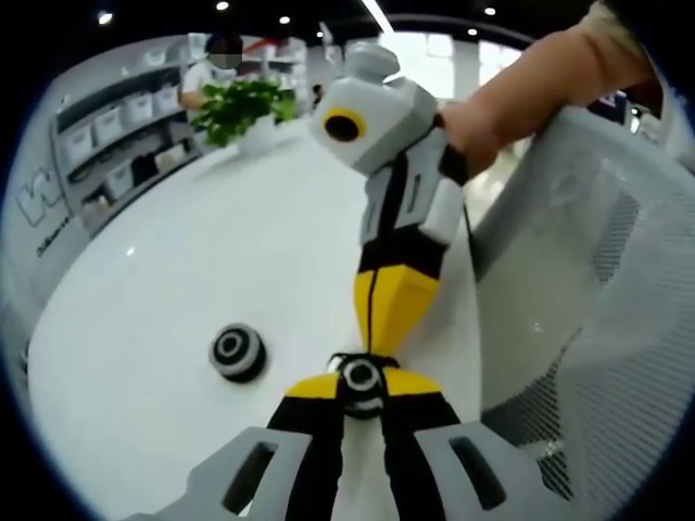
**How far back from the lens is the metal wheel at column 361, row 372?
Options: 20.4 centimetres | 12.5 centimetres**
12.5 centimetres

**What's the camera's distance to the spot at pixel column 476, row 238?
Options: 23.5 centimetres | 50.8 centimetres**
23.5 centimetres

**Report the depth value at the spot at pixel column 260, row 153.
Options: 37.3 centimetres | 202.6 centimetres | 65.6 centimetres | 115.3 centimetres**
65.6 centimetres

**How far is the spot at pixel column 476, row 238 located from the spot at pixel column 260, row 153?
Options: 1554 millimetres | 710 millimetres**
710 millimetres

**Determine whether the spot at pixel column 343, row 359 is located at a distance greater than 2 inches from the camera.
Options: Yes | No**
Yes

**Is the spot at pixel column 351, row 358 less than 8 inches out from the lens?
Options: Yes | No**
Yes

